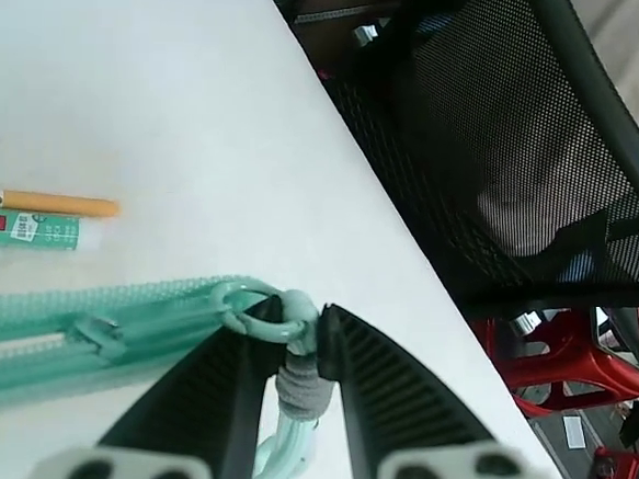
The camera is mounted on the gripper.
Question: Estimate depth: the spot at pixel <360, 251>. (Unit: cm) Tell me briefly.
Answer: Maybe 45.4 centimeters.

Question: Identify the one closer to the camera: the spot at pixel <377, 253> or the spot at pixel <155, 163>. Tell me briefly.
Answer: The spot at pixel <155, 163> sits closer.

Question: The spot at pixel <260, 10> is how far from the camera? (Unit: cm) Tell me briefly.
Answer: About 48.2 centimeters.

Question: What distance separates the spot at pixel <33, 246> from the camera? (Unit: cm) Tell me briefly.
Answer: Around 30.0 centimeters.

Question: What is the depth value of the spot at pixel <444, 118>? (Unit: cm) Tell me briefly.
Answer: The depth is 52.3 centimeters.

